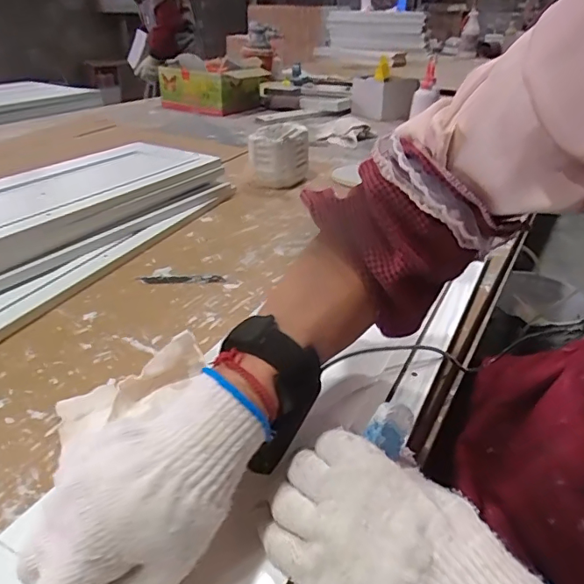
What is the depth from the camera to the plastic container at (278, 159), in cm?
86.3
